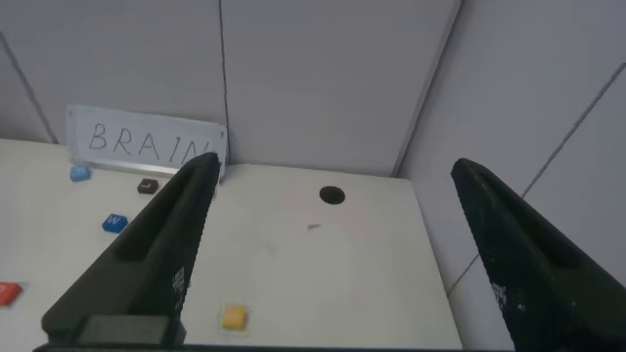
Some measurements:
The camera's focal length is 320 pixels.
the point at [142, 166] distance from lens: 0.693 m
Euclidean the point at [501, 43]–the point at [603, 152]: 0.233 m
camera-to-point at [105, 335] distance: 0.060 m
